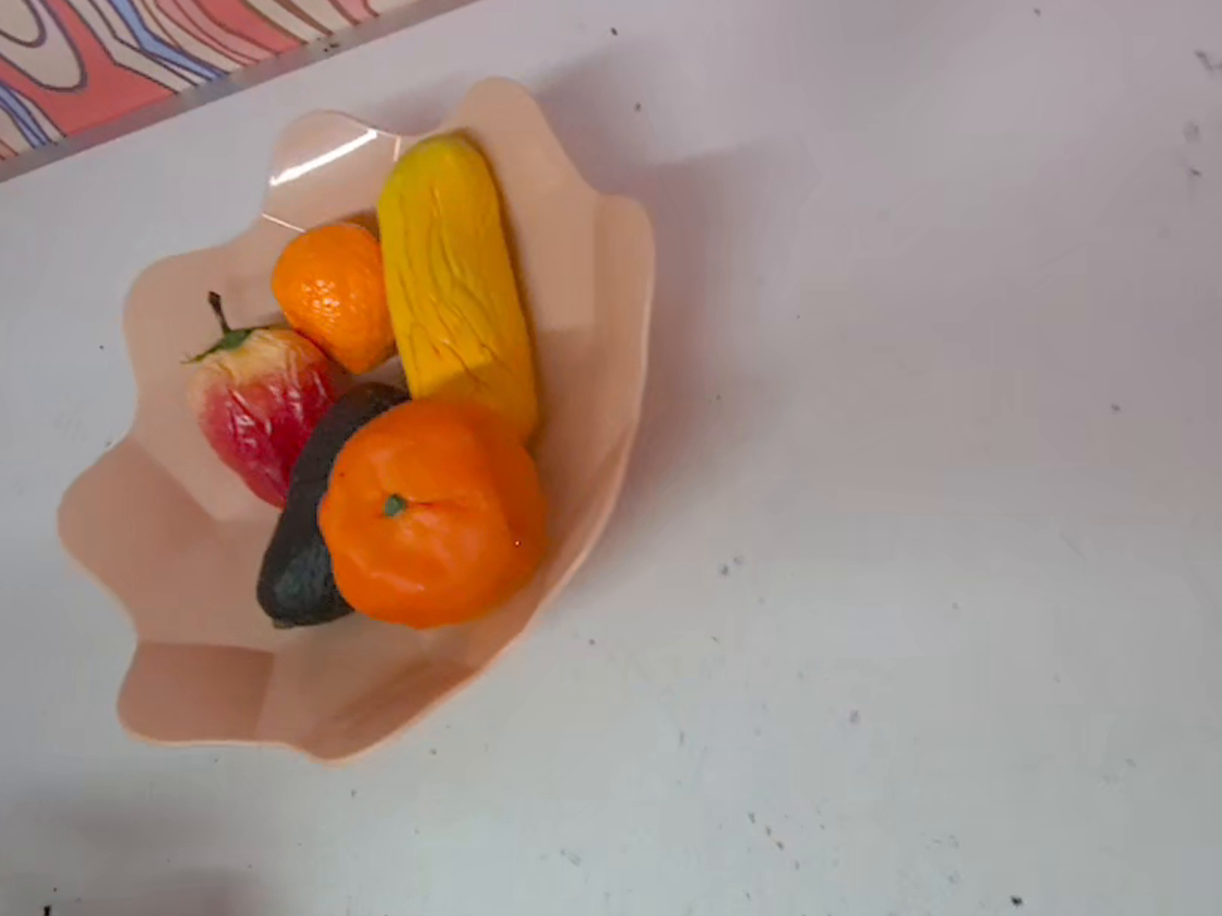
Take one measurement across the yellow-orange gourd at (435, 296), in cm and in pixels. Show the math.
Actual size: about 4.9 cm
Edges: (388, 307), (514, 280)
Size in pixels = sqrt((514 - 388)^2 + (307 - 280)^2) = 129 px
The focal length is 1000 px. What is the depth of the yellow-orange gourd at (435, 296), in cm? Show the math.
Depth = focal length * actual size / size in pixels = 1000 * 4.9 / 129 = 38.0 cm
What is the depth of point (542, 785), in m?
0.351
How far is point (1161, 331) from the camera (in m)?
0.320
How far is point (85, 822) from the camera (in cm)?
42.7
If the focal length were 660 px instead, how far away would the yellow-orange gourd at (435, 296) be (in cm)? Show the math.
Depth = focal length * actual size / size in pixels = 660 * 4.9 / 129 = 25.1 cm
